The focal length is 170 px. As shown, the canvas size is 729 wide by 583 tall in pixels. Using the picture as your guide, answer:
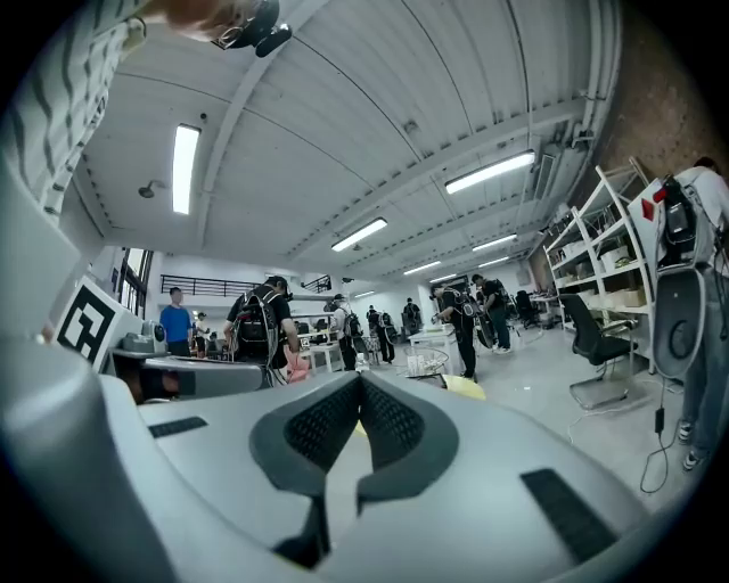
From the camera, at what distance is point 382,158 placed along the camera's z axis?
1744 millimetres

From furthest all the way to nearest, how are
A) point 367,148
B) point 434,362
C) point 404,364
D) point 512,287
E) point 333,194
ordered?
point 512,287 → point 404,364 → point 333,194 → point 434,362 → point 367,148

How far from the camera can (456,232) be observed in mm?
3780

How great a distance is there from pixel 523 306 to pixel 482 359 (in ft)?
8.976

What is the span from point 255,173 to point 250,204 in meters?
0.595

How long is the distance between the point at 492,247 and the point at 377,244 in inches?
130.24

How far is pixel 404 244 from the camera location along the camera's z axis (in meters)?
4.065

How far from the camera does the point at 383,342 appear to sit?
3875mm

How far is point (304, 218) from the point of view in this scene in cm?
264.5

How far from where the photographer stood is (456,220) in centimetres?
326.3

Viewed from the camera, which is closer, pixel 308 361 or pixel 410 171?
pixel 410 171

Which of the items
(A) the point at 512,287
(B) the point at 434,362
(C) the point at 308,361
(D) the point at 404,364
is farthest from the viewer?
(A) the point at 512,287

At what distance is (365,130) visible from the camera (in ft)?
4.458

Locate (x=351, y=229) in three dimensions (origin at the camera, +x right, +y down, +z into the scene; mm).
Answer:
(-245, -1133, 3213)

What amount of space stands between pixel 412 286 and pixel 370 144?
12.561 ft

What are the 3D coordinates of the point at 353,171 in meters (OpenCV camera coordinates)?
(-0.129, -1.445, 1.888)

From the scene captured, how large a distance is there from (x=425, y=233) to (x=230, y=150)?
12.266 feet

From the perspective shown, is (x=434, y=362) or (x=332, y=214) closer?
(x=434, y=362)

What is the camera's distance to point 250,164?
1.449 meters

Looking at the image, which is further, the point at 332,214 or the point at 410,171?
the point at 332,214

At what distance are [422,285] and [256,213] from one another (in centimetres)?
435.6

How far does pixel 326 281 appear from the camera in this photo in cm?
502.4

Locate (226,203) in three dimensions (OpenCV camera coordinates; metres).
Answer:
(-1.914, -1.178, 1.864)
